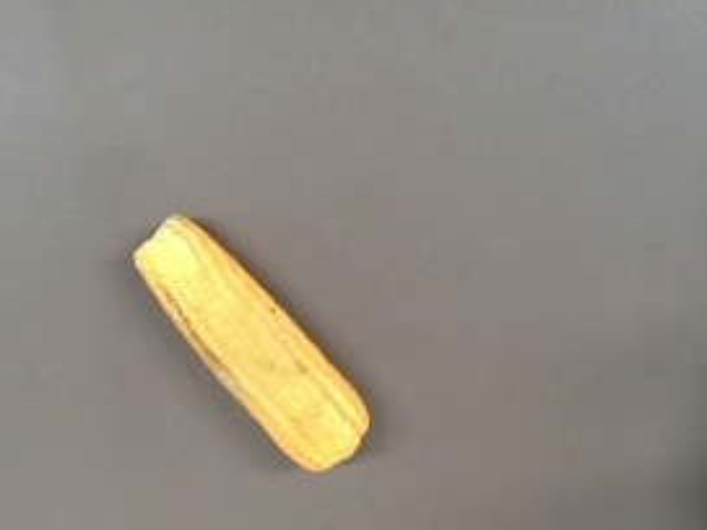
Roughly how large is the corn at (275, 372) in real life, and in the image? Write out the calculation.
Actual span ≈ 15.1 cm
Endpoints: (152, 236), (349, 454)
Span in pixels = sqrt((349 - 152)^2 + (454 - 236)^2) = 294 px
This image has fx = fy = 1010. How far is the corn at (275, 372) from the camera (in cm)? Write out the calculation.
Distance = focal length * actual span / span in pixels = 1010 * 15.1 / 294 = 51.9 cm
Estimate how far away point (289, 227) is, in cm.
53.9
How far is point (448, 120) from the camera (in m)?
0.53
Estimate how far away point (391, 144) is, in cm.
52.9
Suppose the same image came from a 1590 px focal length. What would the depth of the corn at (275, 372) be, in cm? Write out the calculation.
Distance = focal length * actual span / span in pixels = 1590 * 15.1 / 294 = 81.7 cm
